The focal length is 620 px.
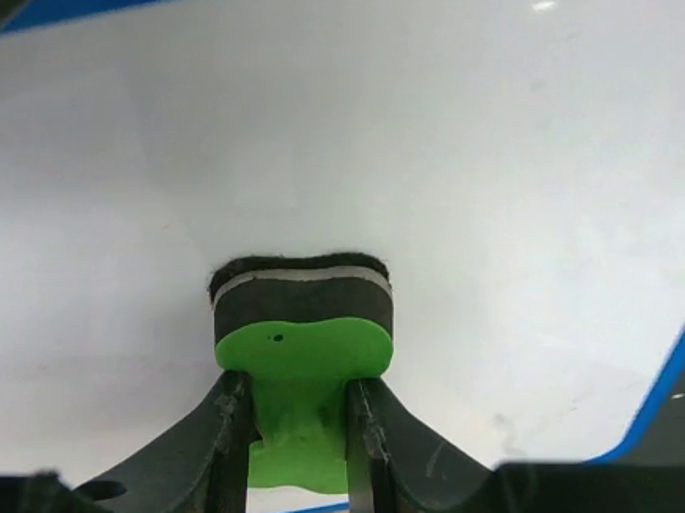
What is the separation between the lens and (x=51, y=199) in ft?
0.36

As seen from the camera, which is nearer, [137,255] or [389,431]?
[389,431]

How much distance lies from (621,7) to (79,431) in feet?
0.53

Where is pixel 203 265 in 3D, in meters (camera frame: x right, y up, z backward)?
(-0.029, -0.002, -0.128)

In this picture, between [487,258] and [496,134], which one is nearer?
[496,134]

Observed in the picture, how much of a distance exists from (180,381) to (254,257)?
0.156 ft

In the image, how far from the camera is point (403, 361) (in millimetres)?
160

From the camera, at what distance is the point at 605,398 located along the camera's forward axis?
7.26 inches

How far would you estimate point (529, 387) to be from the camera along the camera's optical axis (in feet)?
0.58

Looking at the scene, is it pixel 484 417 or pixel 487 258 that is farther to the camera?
pixel 484 417

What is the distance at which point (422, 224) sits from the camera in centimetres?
12.7

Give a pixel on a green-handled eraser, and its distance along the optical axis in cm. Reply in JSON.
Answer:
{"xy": [296, 331], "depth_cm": 12.0}

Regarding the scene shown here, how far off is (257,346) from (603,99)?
79mm

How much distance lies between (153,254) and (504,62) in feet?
0.24

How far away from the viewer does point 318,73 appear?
0.327 ft

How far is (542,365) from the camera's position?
169mm

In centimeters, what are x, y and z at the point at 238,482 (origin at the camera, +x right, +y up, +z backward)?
(-1.8, -4.0, -10.6)

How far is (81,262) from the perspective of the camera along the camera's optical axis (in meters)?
0.12
